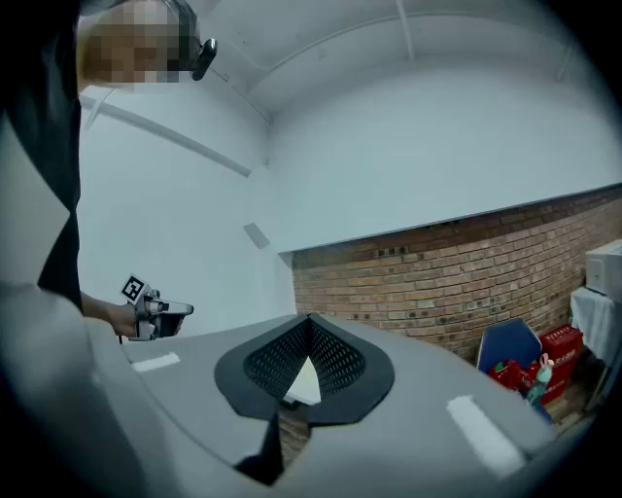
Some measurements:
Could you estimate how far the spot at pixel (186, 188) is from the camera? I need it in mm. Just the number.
768
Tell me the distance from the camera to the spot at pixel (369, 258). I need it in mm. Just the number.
931
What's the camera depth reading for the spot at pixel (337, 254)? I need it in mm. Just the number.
1054
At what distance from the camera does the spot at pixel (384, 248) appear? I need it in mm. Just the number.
888
